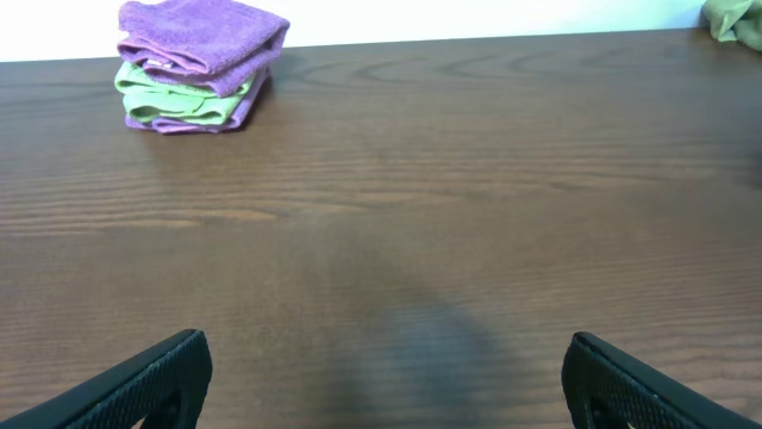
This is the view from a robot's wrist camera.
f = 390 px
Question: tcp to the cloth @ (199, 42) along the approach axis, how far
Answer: About 13.4 inches.

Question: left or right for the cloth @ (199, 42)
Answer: Left.

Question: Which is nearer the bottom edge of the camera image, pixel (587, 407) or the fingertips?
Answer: Pixel (587, 407).

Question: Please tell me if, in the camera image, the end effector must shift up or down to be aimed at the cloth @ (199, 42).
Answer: Up.

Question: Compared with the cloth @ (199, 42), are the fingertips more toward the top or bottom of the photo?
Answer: Bottom.

